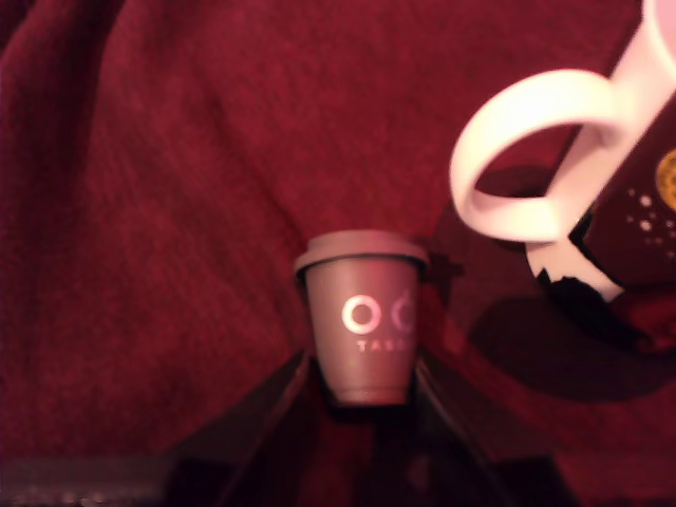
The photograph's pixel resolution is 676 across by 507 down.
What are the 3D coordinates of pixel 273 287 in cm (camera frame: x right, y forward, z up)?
(-2.1, 14.3, -0.9)

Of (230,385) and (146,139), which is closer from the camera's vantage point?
(230,385)

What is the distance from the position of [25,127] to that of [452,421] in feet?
0.537

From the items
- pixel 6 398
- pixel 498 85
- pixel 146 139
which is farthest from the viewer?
pixel 498 85

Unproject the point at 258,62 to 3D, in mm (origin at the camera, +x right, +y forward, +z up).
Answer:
(-33, 190, 77)

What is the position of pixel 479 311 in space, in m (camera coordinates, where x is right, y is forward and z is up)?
(0.042, 0.144, -0.016)

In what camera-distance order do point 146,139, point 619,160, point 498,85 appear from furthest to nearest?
1. point 498,85
2. point 146,139
3. point 619,160

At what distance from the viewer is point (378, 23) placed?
0.206 metres

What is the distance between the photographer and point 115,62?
7.12 inches

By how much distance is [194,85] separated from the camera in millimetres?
182

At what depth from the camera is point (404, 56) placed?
0.647 feet

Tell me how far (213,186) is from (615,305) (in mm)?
125

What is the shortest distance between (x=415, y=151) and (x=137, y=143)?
0.321ft

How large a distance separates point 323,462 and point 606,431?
0.253ft

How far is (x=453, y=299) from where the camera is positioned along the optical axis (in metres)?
0.145

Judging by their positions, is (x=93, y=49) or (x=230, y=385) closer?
(x=230, y=385)

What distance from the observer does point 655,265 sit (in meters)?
0.108

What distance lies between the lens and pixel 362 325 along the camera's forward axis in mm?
113

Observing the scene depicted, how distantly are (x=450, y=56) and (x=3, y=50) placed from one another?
169mm

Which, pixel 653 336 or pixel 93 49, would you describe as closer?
pixel 653 336

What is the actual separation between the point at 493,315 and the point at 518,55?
122mm

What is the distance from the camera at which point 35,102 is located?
166mm

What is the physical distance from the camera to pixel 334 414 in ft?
0.416
